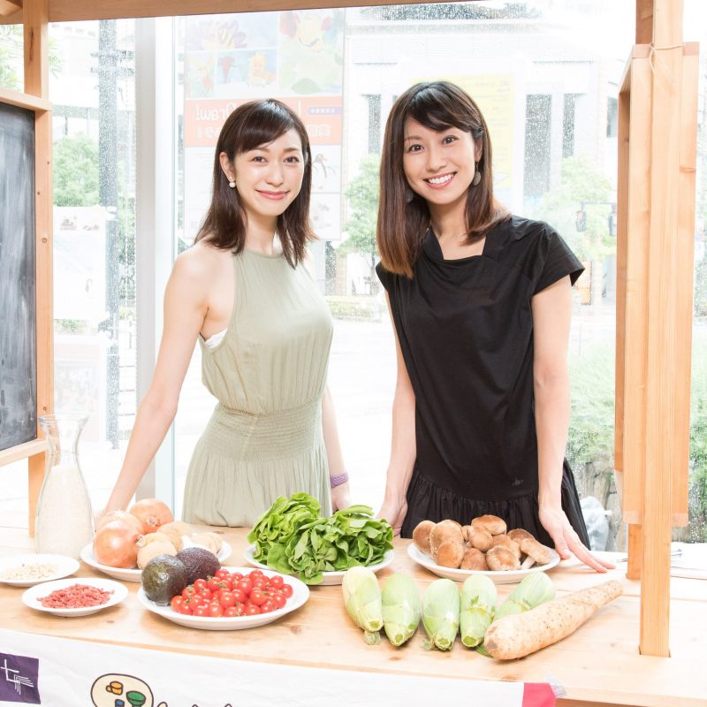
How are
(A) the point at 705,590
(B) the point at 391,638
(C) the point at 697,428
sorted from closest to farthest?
(B) the point at 391,638 → (A) the point at 705,590 → (C) the point at 697,428

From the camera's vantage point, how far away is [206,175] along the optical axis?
10.3ft

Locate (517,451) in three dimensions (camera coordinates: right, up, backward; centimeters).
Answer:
(38, -23, -195)

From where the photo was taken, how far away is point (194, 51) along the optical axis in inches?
121

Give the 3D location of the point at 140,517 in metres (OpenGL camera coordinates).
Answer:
(-0.40, -0.31, -1.58)

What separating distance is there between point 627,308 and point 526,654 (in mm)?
522

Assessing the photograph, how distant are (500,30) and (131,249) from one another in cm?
157

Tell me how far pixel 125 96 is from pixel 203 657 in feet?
8.14

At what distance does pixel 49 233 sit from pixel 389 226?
0.95 metres

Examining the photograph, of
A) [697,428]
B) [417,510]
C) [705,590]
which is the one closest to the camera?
[705,590]

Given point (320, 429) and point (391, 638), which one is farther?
point (320, 429)

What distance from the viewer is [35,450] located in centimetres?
222

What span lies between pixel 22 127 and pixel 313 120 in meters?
1.13

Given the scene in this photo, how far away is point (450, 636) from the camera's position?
121 cm

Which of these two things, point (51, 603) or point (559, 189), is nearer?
point (51, 603)

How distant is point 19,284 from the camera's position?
7.16 ft

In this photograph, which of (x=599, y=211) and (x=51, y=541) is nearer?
(x=51, y=541)

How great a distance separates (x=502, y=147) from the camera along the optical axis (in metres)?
2.90

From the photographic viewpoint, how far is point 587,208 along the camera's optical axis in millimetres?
2855

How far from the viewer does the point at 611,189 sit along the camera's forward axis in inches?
111

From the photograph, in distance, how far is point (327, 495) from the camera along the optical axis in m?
2.32

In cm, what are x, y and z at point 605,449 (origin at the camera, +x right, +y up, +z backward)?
(88, -33, -291)

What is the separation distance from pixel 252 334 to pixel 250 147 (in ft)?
1.53
